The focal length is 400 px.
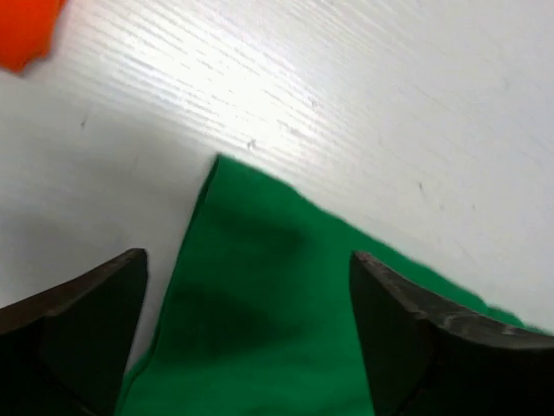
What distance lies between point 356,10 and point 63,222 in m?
0.158

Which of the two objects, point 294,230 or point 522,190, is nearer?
point 294,230

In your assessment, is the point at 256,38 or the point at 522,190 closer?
the point at 256,38

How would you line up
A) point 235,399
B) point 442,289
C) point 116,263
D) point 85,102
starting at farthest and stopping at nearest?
point 442,289 → point 235,399 → point 85,102 → point 116,263

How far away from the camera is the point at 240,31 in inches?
6.55

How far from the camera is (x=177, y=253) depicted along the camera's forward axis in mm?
179

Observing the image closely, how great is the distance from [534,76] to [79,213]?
0.235 metres

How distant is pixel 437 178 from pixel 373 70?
6.6cm

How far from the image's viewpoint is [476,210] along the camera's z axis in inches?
8.68

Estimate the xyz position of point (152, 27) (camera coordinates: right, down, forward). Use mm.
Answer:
(-50, -72, 157)

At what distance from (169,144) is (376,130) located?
9.8cm

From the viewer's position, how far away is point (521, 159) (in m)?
0.221

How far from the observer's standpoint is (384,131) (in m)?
0.195

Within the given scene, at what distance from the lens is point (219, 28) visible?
16.4 cm

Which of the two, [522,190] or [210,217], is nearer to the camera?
[210,217]

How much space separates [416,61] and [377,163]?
5.1 cm

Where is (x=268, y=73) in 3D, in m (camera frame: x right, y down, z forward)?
(-0.004, -0.059, 0.173)

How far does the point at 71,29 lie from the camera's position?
0.149 meters

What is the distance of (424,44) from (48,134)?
0.172 m

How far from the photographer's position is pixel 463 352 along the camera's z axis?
0.212ft

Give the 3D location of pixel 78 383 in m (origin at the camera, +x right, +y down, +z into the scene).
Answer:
(-0.048, 0.042, 0.092)

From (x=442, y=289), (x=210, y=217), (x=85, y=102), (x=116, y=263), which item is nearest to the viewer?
(x=116, y=263)

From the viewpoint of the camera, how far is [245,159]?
0.585 ft
